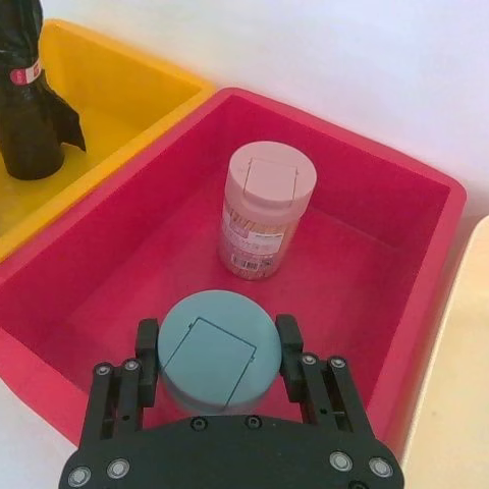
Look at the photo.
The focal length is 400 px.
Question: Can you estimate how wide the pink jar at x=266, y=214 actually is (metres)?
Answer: 0.046

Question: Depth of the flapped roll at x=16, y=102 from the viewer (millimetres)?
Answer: 265

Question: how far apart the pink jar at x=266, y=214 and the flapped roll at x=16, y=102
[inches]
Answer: 7.2

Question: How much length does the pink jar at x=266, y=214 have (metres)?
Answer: 0.089

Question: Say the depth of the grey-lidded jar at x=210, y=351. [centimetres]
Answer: 15.3

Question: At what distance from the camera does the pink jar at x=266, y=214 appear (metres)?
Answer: 0.218

